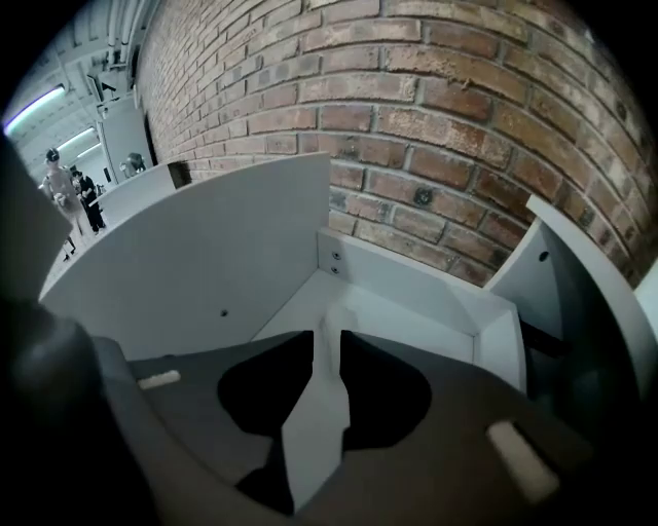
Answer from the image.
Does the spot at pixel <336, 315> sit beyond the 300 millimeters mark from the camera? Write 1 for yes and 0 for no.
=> 0
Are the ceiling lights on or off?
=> on
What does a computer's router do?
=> A router passes data between networks, such as a home network and the internet.
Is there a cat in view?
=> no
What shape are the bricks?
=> rectangular
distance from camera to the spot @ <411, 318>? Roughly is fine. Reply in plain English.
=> That's 200 millimeters.
